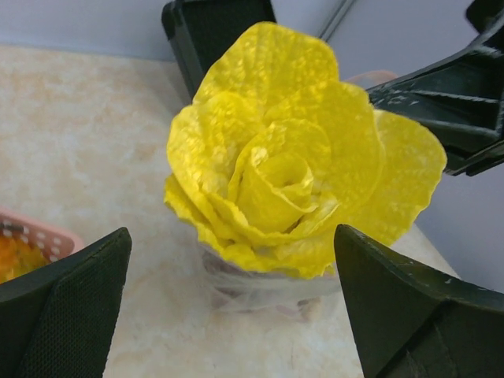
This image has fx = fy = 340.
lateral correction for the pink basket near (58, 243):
left by 16.3 centimetres
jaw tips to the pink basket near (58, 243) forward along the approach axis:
8.1 centimetres
